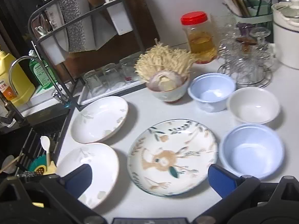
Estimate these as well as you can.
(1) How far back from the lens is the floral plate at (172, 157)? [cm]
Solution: Roughly 38.5 centimetres.
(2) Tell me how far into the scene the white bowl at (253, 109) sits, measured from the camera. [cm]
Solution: Roughly 41.3 centimetres.
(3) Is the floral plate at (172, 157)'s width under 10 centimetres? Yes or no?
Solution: No.
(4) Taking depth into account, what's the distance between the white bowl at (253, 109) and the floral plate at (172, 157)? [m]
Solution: Roughly 0.230 metres.
